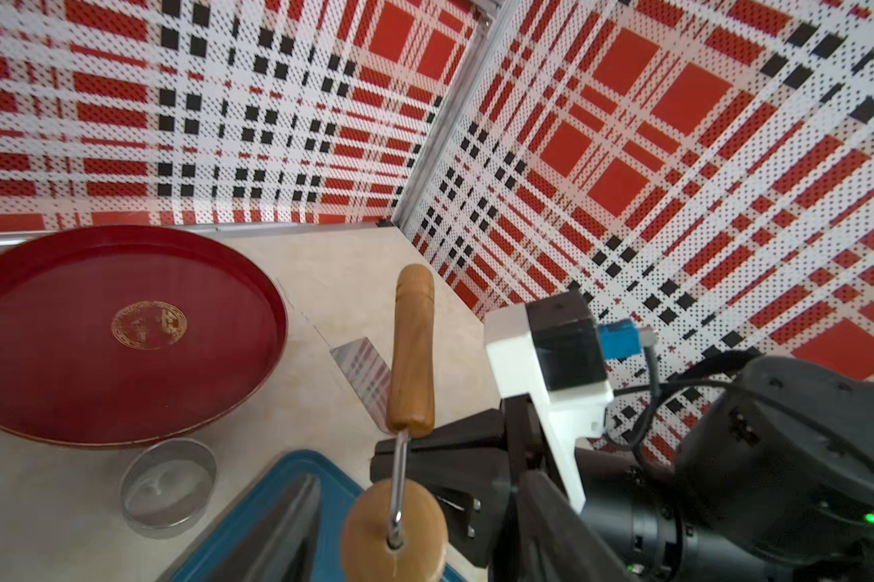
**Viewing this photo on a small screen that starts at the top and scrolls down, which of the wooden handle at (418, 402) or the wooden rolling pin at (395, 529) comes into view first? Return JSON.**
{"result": "the wooden handle"}

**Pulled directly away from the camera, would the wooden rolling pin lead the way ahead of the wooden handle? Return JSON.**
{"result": "no"}

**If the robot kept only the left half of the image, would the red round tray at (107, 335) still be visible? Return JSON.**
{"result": "yes"}

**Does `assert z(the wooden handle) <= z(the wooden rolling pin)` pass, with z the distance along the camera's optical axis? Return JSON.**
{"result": "no"}

